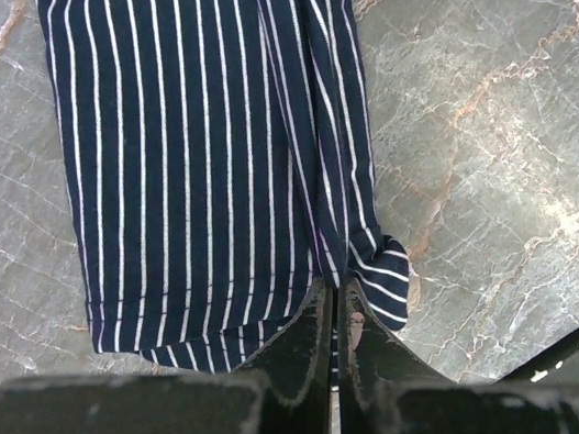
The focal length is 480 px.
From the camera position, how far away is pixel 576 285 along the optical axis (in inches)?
6.31

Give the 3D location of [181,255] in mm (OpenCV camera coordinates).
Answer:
(-37, 13, 169)

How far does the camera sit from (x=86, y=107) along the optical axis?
6.39 inches

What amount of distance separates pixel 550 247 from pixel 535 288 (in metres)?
0.016

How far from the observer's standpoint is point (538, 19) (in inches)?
5.59

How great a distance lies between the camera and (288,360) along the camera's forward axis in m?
0.083

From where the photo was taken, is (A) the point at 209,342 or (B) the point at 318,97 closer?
(B) the point at 318,97

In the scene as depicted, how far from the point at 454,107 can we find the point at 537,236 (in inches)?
2.15

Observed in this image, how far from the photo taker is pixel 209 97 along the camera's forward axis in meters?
0.157

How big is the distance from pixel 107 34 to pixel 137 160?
0.040 metres

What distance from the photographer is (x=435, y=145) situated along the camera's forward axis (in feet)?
0.507

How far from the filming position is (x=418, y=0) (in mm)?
145

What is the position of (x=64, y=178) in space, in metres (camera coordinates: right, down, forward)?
(-0.076, -0.013, 0.171)

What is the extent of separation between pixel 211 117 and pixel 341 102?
0.139 ft

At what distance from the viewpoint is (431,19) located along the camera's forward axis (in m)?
0.146

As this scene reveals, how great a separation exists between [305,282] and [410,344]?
0.047m

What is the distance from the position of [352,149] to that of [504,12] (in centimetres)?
6.4

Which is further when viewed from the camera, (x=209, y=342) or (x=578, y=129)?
(x=209, y=342)

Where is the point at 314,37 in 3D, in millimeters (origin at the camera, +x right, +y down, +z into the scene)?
(8, -54, 145)

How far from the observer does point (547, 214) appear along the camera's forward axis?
15.6cm
